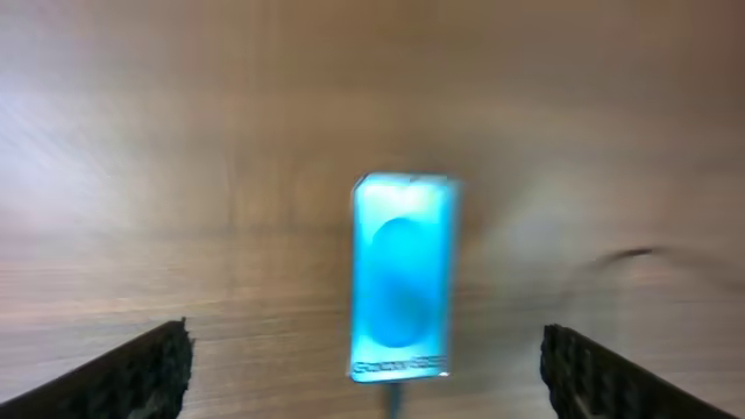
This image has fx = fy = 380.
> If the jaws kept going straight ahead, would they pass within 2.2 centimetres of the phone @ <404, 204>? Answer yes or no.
no
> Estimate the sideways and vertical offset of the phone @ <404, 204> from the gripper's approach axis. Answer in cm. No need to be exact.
Right: 2 centimetres, down: 4 centimetres.
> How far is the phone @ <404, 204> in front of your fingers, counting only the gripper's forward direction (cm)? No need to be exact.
Roughly 17 centimetres.
